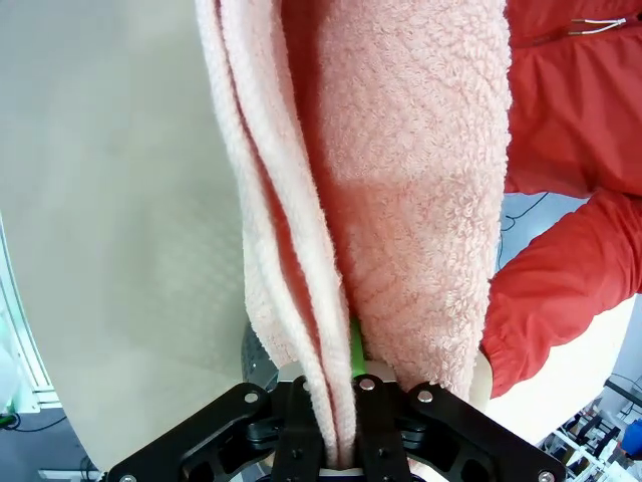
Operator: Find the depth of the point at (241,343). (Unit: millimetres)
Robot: 543 millimetres
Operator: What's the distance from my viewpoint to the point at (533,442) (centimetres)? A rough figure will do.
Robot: 106 centimetres
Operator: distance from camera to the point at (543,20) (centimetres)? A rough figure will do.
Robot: 28 centimetres
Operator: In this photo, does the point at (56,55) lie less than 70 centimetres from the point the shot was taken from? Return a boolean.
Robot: True
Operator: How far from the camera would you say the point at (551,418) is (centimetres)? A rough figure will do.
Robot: 106 centimetres
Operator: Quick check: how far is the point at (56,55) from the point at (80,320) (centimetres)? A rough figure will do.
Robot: 38 centimetres
